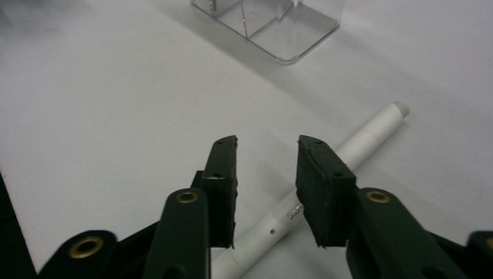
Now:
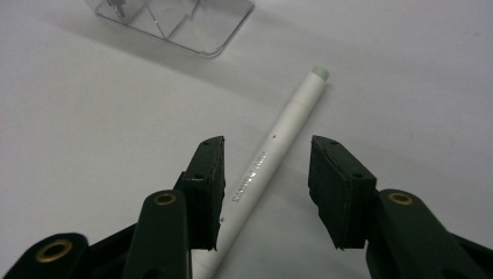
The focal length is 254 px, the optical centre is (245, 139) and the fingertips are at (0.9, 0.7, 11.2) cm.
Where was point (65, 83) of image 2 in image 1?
[149, 56]
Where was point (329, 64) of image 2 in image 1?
[405, 100]
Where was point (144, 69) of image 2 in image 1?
[221, 60]
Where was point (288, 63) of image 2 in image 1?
[363, 89]
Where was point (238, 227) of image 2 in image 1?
[280, 236]
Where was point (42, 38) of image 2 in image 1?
[141, 15]
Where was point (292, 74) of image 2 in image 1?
[365, 101]
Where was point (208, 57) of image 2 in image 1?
[283, 63]
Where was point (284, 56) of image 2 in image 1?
[359, 80]
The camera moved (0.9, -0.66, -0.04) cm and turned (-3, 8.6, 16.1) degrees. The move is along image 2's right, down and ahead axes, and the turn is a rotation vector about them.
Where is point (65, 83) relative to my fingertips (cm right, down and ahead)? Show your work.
Match in image 1: (149, 56)
Lens distortion: small, but the parallax is too slight for a reliable depth
Estimated depth ~ 18.1 cm
Right of the camera ~ -13.0 cm
Down from the camera ~ -4.1 cm
From the fingertips = (right, down, depth) - fingertips = (-13.0, -4.1, 18.1) - (0.9, 0.7, 11.2) = (-13.9, -4.8, 6.9) cm
If I closed now, would that point be between the fingertips? no
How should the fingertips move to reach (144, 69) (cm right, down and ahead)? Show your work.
Match in image 1: (221, 60)
Lens distortion: small
Corrected for the turn = (221, 60) rotated by (3, -8.6, -16.1) degrees = (157, 58)
Disparity in x = 157 - 144 = 13 px
Pixels from centre = 157 - 245 = -88 px
Depth = (focal length * move right - pixels from centre * move ahead) / disparity = (254 * 0.9 - (-88) * (-0.04)) / 13 = (228.6 - 3.52) / 13 = 225.08 / 13 = 17.3 cm
Right of the camera = (x - centre x) * depth / focal length = (144 - 245) * 17.3 / 254 = -6.9 cm
Down from the camera = (y - centre y) * depth / focal length = (69 - 139) * 17.3 / 254 = -4.8 cm
From the fingertips = (right, down, depth) - fingertips = (-6.9, -4.8, 17.3) - (0.9, 0.7, 11.2) = (-7.8, -5.5, 6.1) cm
If I closed now, would that point be between the fingertips? no
